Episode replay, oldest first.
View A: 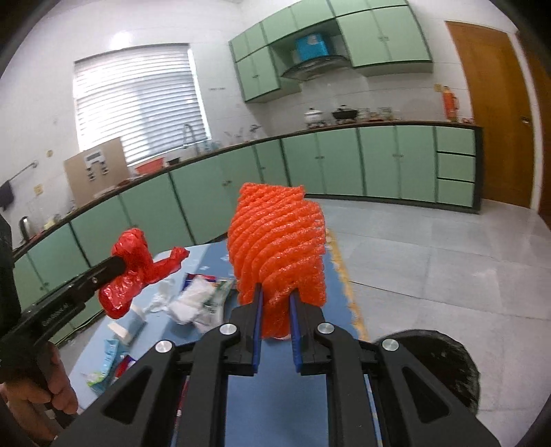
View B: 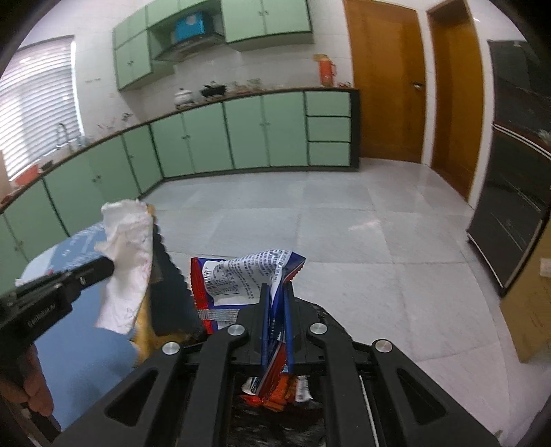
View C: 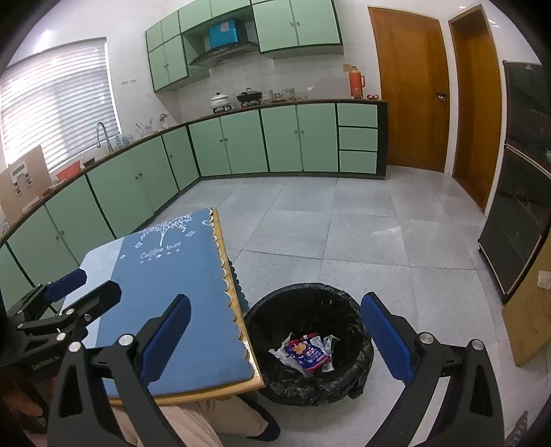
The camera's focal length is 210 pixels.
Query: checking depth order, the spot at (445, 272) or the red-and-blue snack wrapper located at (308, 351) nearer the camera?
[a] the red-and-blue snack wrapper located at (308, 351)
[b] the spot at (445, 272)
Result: a
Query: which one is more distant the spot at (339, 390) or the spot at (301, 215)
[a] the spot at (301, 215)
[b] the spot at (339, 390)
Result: a
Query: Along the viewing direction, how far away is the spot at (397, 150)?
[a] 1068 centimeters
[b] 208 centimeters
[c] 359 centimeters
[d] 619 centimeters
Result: b
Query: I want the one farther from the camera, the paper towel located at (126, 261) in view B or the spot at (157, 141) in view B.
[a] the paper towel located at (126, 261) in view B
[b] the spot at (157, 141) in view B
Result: b
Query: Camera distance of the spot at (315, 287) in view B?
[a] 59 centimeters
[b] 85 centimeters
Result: b
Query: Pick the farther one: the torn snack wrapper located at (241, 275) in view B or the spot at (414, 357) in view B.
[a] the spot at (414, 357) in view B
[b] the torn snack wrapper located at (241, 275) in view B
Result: a
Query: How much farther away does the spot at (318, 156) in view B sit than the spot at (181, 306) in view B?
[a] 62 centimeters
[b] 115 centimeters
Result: b
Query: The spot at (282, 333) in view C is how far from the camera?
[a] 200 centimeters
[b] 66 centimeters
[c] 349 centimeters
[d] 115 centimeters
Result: b
